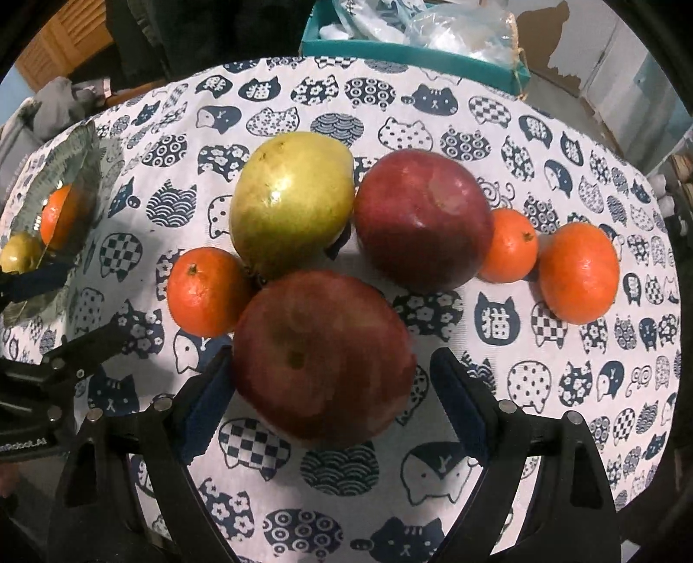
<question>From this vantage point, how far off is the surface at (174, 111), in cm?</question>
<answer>17 centimetres</answer>
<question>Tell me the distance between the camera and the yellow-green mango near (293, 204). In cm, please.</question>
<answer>10 centimetres</answer>
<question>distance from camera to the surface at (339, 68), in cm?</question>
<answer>18 centimetres</answer>
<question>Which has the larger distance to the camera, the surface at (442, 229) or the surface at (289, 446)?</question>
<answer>the surface at (289, 446)</answer>
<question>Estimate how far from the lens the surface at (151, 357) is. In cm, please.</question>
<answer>13 centimetres</answer>
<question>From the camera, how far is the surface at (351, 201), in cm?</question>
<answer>12 centimetres</answer>
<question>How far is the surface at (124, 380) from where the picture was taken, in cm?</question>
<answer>12 centimetres</answer>
